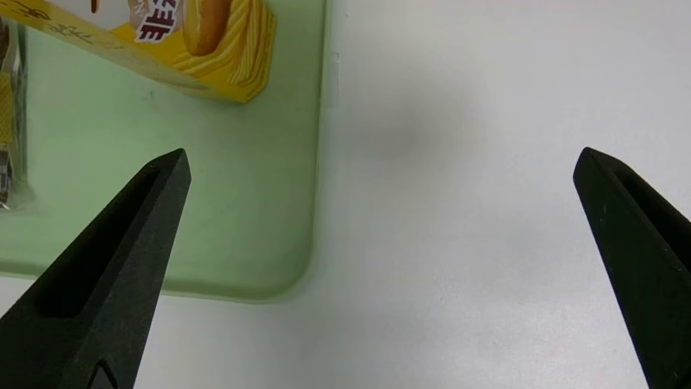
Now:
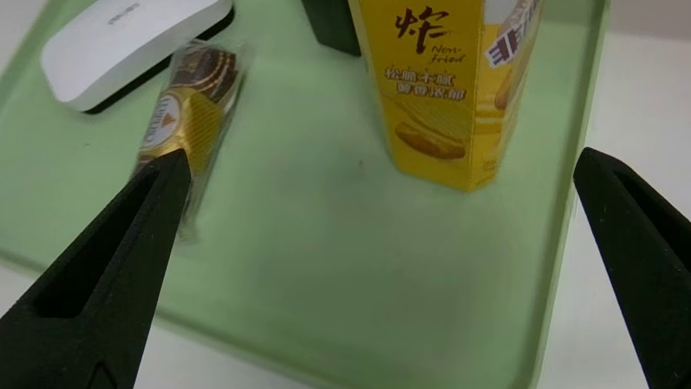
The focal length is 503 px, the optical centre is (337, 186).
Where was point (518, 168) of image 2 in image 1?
[283, 69]
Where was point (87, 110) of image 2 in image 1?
out of view
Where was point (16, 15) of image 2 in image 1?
out of view
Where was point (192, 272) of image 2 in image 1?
[39, 226]
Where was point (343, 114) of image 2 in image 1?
hidden
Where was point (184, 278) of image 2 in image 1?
[34, 232]
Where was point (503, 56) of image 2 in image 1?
[160, 32]
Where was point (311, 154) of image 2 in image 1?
[107, 94]
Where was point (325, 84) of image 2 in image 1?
hidden
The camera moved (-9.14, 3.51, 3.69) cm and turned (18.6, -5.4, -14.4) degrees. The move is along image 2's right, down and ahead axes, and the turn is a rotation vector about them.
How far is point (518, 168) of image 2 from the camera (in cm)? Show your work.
In image 1: (283, 69)
Lens distortion: small
With the camera's turn undone = (283, 69) rotated by (-18.6, 5.4, 14.4) degrees = (341, 229)
Parallax in x = 341 - 518 = -177 px
Pixels from centre = 341 - 337 = 4 px
Depth = (focal length * move right - pixels from centre * move ahead) / parallax = (503 * (-9.14) - 4 * 3.69) / (-177) = (-4597.42 - 14.76) / (-177) = -4612.18 / (-177) = 26.1 cm
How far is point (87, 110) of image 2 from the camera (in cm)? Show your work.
In image 1: out of view, so can't triangulate
Depth: about 33.9 cm
